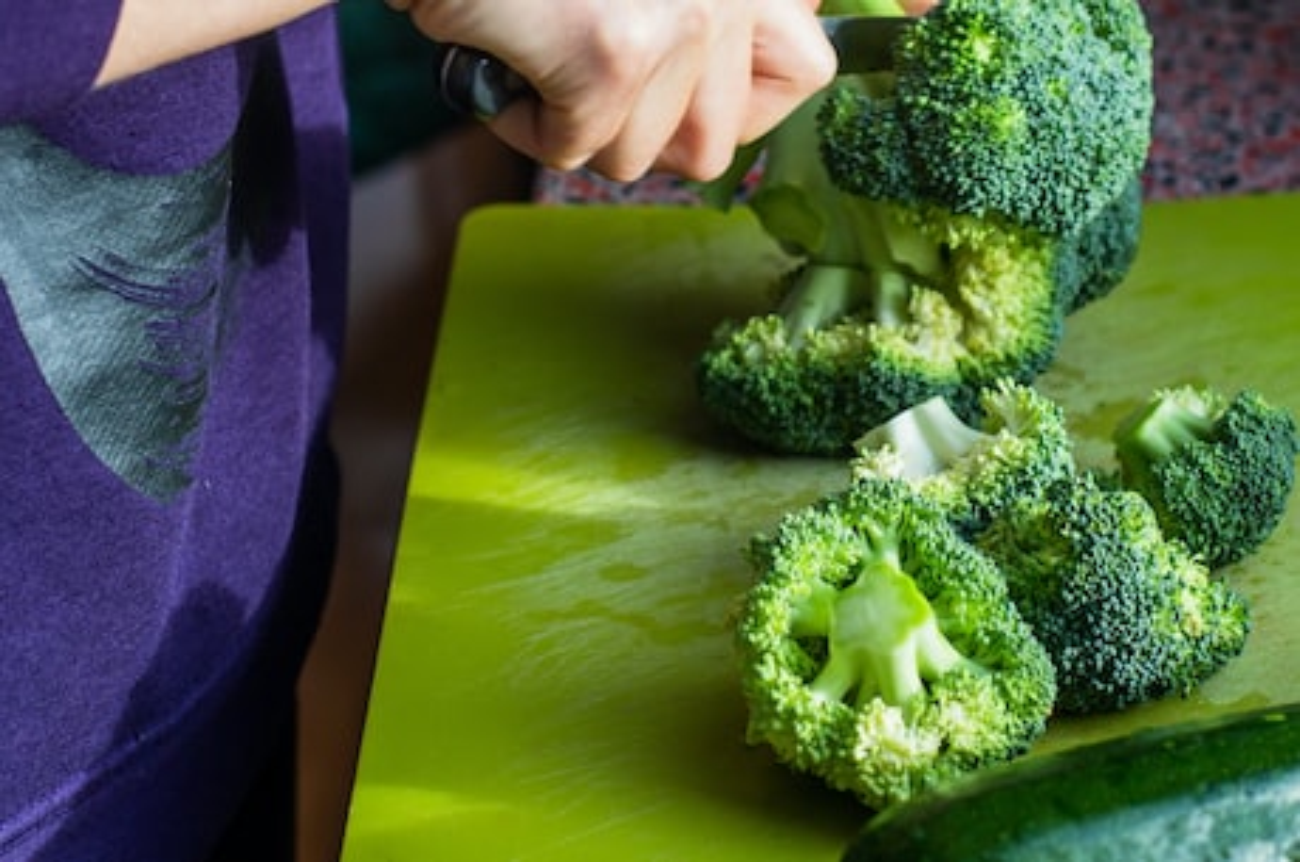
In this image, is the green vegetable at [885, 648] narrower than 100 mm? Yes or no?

Yes.

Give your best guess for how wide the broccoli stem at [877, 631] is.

38 mm.

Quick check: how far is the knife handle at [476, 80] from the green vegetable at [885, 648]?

191 mm.

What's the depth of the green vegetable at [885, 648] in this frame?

898 mm.

